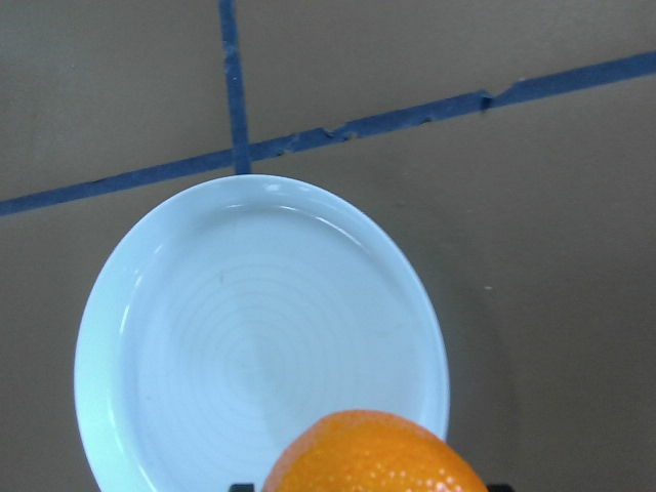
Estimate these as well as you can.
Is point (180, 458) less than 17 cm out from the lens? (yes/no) No.
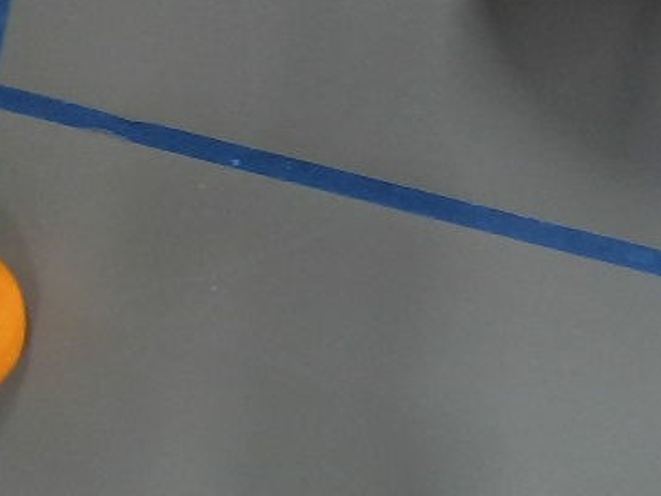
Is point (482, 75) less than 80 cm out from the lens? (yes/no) Yes.
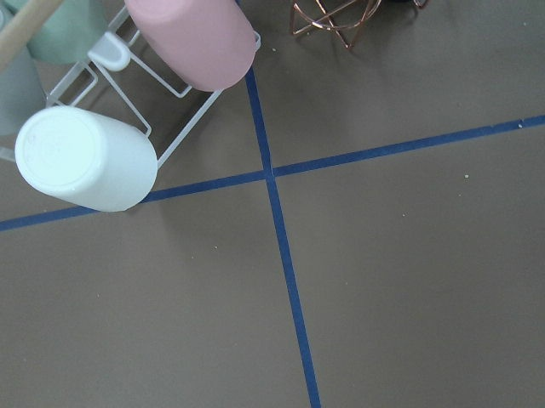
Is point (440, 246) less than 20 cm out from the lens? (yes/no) No.
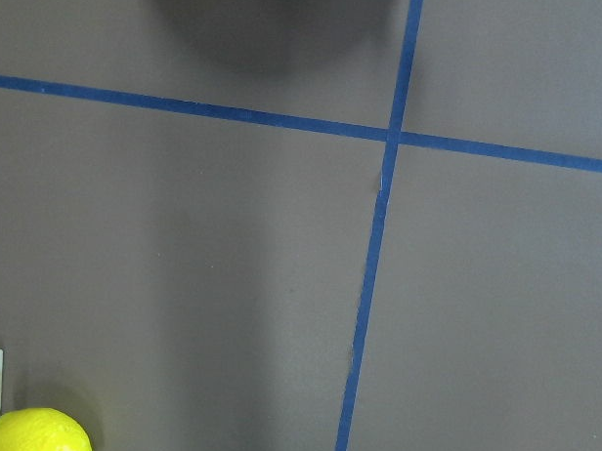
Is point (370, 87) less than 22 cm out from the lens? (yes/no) No.
